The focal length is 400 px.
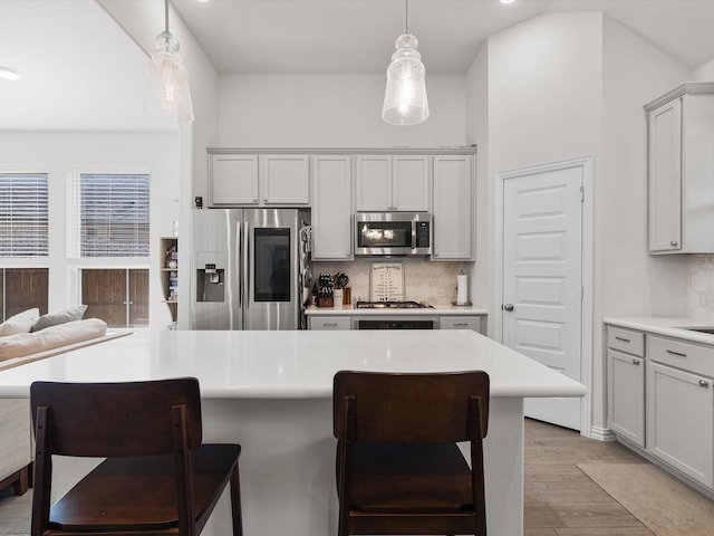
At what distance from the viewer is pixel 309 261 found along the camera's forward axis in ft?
13.0

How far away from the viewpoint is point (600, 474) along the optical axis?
2453 millimetres

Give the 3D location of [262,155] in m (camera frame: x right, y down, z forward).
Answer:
(-0.92, -1.09, 3.88)

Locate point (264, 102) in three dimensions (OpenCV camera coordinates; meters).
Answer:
(-0.97, -1.74, 4.19)

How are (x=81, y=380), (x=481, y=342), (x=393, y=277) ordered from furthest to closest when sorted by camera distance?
1. (x=393, y=277)
2. (x=481, y=342)
3. (x=81, y=380)

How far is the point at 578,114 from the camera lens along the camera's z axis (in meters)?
3.05

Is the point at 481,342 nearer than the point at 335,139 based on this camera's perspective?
Yes

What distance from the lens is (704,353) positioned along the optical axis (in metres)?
2.15

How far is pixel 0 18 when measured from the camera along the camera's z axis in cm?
271

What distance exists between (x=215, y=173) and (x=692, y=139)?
12.4ft

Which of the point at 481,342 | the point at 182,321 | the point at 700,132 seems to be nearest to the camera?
the point at 481,342

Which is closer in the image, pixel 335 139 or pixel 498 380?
pixel 498 380

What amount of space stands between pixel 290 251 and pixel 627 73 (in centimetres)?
296

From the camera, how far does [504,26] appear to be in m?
3.40

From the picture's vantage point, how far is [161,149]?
486cm

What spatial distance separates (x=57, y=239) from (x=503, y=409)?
17.8 feet

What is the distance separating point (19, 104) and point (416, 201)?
4.19 metres

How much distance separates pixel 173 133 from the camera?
4840 millimetres

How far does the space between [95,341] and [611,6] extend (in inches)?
174

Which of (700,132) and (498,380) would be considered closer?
(498,380)

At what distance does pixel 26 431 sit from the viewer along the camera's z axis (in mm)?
2176

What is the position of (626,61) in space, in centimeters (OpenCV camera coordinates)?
(203, -155, 301)

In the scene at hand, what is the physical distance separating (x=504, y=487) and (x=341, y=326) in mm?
2193
